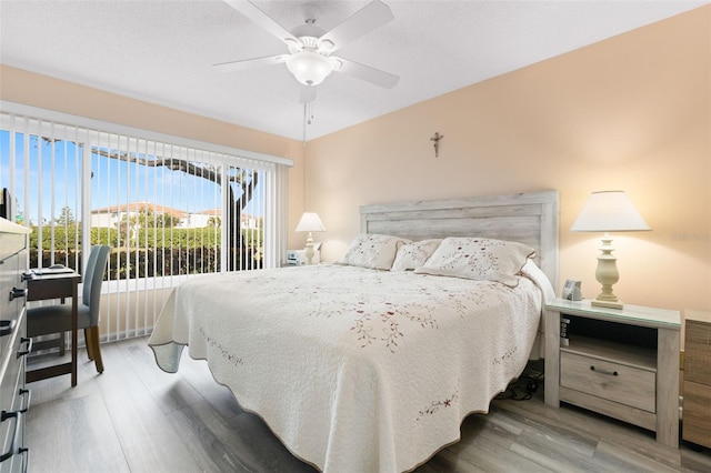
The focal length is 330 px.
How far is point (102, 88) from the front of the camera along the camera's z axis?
3088 millimetres

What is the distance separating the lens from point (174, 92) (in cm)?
321

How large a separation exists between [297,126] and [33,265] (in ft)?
9.71

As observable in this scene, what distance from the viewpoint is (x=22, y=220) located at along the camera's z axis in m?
2.67

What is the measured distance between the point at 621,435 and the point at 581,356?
1.34ft

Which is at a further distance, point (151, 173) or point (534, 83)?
point (151, 173)

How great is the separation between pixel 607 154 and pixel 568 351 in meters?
1.41

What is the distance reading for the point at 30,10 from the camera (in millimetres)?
2035

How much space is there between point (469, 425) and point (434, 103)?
9.26 ft

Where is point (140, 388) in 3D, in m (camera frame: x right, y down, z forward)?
(-1.45, 1.02, 2.21)

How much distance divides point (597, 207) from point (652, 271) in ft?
2.03

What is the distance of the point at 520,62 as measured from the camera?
264 centimetres

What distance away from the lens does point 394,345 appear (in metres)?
1.18

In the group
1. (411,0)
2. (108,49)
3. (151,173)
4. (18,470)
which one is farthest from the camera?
(151,173)

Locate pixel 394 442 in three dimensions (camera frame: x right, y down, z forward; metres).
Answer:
(0.13, 0.69, 1.10)

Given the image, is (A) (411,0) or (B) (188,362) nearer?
(A) (411,0)

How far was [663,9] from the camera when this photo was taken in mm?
2025

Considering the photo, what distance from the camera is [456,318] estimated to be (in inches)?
59.6

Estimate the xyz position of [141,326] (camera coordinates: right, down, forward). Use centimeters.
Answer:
(-221, 93, 338)

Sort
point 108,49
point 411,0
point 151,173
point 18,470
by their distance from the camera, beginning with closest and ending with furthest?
point 18,470
point 411,0
point 108,49
point 151,173

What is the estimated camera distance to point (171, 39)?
232 cm

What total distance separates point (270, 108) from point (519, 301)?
309cm

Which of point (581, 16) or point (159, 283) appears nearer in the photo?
point (581, 16)
